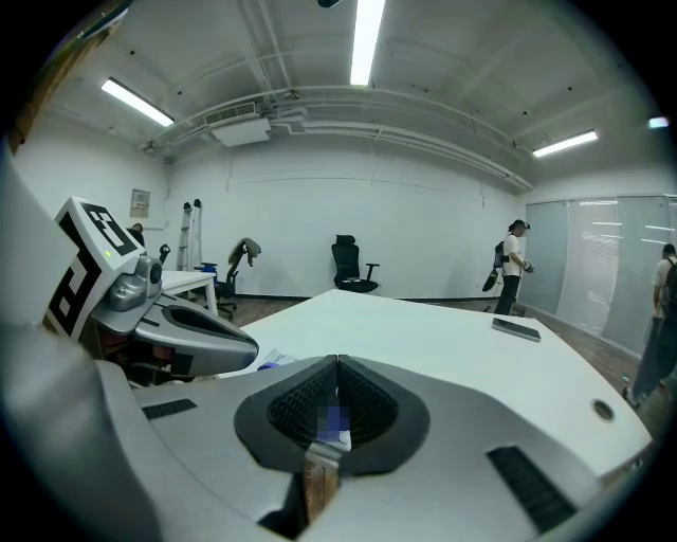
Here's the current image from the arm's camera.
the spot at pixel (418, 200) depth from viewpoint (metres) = 2.43
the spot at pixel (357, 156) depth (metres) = 2.27
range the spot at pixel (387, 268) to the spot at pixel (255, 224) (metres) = 2.37
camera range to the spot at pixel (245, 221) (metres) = 2.43
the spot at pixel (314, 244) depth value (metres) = 2.54
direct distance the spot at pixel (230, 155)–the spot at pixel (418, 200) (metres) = 3.50
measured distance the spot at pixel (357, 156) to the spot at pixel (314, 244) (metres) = 1.64
